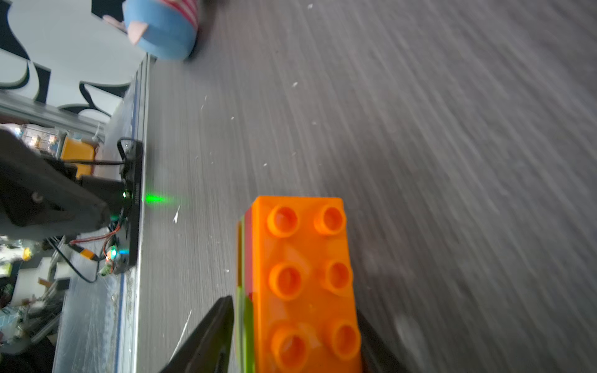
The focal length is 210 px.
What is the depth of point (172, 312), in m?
0.216
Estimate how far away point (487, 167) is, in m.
0.078
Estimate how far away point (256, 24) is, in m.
0.192
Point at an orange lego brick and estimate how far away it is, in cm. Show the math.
Position in the image: (307, 336)
Opposite edges: (251, 289), (352, 280)
Size in the image = √((352 − 251)² + (289 − 280)²) = 101 px
True size ≈ 3.1 cm
Distance from the camera = focal length × true size / size in the image = 210 × 3.1 / 101 = 6.4 cm
